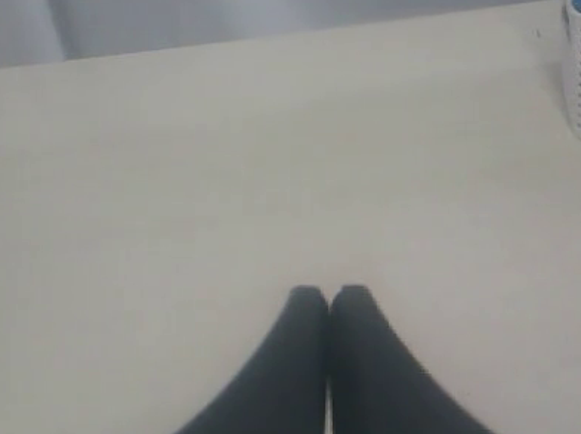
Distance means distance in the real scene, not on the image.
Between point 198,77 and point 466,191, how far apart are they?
0.293 m

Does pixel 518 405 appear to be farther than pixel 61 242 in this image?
No

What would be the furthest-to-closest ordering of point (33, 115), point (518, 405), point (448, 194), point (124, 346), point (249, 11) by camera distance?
point (249, 11) > point (33, 115) > point (448, 194) > point (124, 346) > point (518, 405)

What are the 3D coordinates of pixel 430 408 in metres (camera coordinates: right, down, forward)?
(0.015, 0.020, 0.079)

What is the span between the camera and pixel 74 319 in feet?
1.421

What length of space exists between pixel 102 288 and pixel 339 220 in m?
0.151

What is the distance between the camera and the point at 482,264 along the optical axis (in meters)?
0.420

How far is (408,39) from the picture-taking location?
66.9cm

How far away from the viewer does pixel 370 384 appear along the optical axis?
0.275 ft

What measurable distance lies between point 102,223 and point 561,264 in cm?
29.6

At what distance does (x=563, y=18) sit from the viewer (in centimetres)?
48.0

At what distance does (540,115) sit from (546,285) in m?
0.183

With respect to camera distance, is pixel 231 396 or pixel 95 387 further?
pixel 95 387

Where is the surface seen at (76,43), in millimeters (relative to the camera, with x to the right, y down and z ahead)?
(-219, -178, 750)

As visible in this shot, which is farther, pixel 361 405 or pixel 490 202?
pixel 490 202

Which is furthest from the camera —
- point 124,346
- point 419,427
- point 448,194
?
point 448,194

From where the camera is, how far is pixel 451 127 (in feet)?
1.768

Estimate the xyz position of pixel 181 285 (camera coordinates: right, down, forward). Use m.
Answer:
(-0.065, 0.040, 0.443)

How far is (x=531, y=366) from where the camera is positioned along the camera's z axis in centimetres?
36.0

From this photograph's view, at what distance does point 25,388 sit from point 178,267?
106 millimetres

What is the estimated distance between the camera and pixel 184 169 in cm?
54.3

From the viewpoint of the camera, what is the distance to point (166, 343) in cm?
40.8

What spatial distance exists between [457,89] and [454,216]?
0.548 ft
